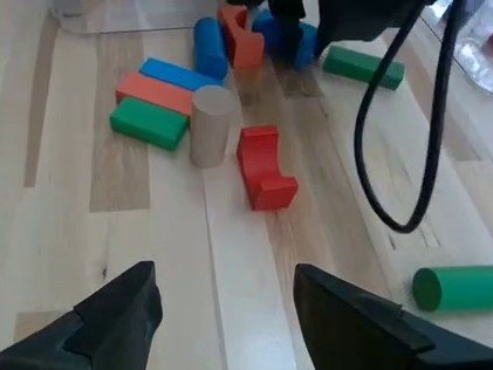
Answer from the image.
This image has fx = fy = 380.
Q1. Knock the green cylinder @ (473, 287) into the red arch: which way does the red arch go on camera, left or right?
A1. left

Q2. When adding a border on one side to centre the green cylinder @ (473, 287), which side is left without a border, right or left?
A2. left

